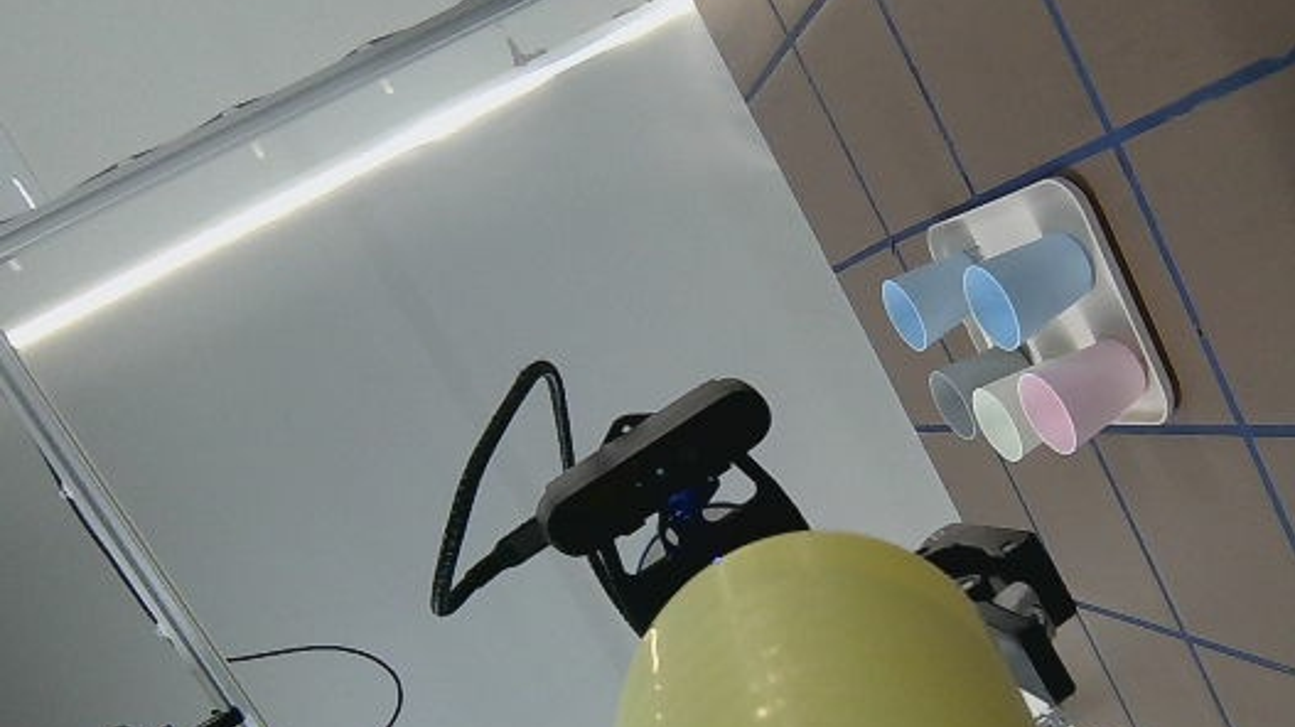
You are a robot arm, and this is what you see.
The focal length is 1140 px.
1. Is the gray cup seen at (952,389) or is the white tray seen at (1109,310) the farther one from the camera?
The gray cup.
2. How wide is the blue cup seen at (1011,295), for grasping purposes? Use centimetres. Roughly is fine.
7 cm.
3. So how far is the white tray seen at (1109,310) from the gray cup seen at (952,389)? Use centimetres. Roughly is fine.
24 cm.
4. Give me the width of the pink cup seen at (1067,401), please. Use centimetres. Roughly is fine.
7 cm.
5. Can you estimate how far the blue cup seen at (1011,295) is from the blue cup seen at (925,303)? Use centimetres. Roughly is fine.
20 cm.
